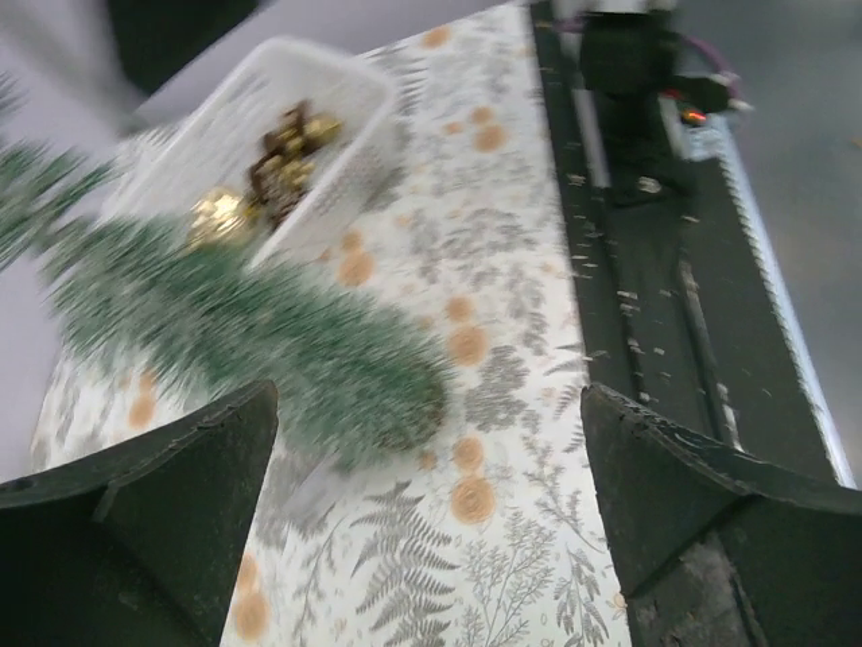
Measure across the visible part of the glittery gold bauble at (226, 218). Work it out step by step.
True size ≈ 7.3 cm
Opposite edges: (194, 218), (257, 218)
Apparent size = 257 − 194 = 63 px
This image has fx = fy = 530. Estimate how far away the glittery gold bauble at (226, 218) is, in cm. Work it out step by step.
Distance = focal length × true size ÷ apparent size = 530 × 7.3 ÷ 63 = 61.4 cm
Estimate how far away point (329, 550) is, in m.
0.48
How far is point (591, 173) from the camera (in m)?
0.56
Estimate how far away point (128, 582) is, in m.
0.08
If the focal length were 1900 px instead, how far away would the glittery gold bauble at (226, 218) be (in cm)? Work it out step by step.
Distance = focal length × true size ÷ apparent size = 1900 × 7.3 ÷ 63 = 220.2 cm
